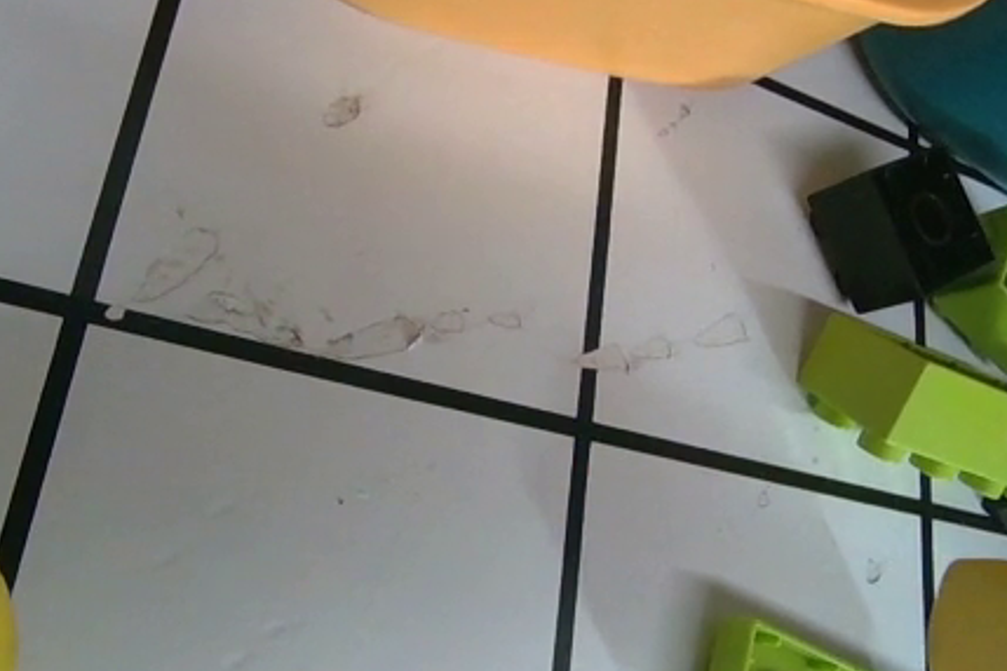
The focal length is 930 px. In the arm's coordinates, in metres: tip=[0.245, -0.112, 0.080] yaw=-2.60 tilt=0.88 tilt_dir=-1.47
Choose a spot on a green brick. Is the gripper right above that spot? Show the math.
Green brick: at (926, 411)
Spot straight below the gripper: (269, 585)
Offset right in the picture ≈ 0.126 m
Offset up in the picture ≈ 0.033 m
Picture right, in the arm's axes = (cos(yaw), sin(yaw)) = (cos(-2.60), sin(-2.60)) = (-0.857, -0.516)
Picture up, in the arm's axes = (-sin(yaw), cos(yaw)) = (0.516, -0.857)
Move = offset right × picture right + offset up × picture up = 0.126 × (-0.857, -0.516) + 0.033 × (0.516, -0.857) = (-0.091, -0.093) m
New position = tip + move = (0.245, -0.112) + (-0.091, -0.093) = (0.154, -0.205) m
Length of the move = √((-0.091)² + (-0.093)²) = 0.130 m
Lined up (within 0.02 m)? 0.130 ≥ 0.02, so no
